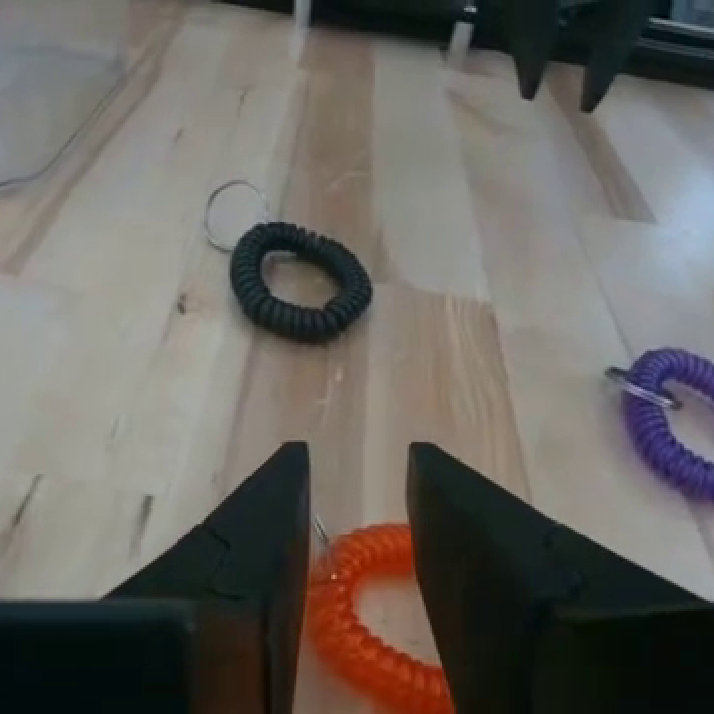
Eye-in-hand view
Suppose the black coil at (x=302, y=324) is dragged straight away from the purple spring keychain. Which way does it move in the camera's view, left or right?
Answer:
Left
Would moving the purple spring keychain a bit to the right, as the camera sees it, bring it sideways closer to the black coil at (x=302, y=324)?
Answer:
No
